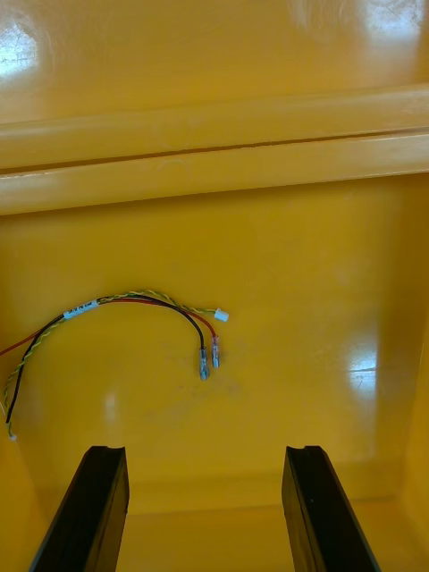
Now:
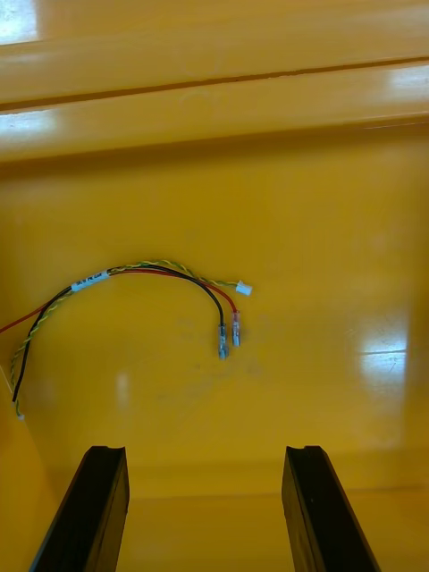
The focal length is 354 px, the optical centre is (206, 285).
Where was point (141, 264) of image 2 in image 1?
[128, 294]
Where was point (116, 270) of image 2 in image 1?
[105, 299]
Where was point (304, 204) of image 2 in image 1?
[274, 240]
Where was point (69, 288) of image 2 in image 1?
[61, 316]
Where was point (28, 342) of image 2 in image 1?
[21, 366]
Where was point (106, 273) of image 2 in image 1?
[96, 302]
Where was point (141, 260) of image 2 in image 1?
[128, 290]
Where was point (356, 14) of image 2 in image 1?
[301, 101]
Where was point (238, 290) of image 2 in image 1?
[216, 316]
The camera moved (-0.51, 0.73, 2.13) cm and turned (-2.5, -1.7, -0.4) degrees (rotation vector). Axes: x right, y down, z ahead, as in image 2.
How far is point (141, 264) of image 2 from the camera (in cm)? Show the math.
Same point in image 1: (128, 294)
Lens distortion: small
With the camera's turn undone = (128, 294) rotated by (2.5, 1.7, 0.4) degrees = (139, 278)
Disparity in y = 278 - 264 = 14 px
Pixels from centre = 278 - 285 = -7 px
Depth = (focal length × move down - pixels from centre × move ahead) / disparity = (354 × 0.73 - (-7) × 2.13) / 14 = (258.42 - (-14.91)) / 14 = 273.33 / 14 = 19.5 cm
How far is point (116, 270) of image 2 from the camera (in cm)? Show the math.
Same point in image 1: (105, 299)
Lens distortion: small
With the camera's turn undone = (105, 299) rotated by (2.5, 1.7, 0.4) degrees = (116, 283)
Disparity in y = 283 - 270 = 13 px
Pixels from centre = 283 - 285 = -2 px
Depth = (focal length × move down - pixels from centre × move ahead) / disparity = (354 × 0.73 - (-2) × 2.13) / 13 = (258.42 - (-4.26)) / 13 = 262.68 / 13 = 20.2 cm
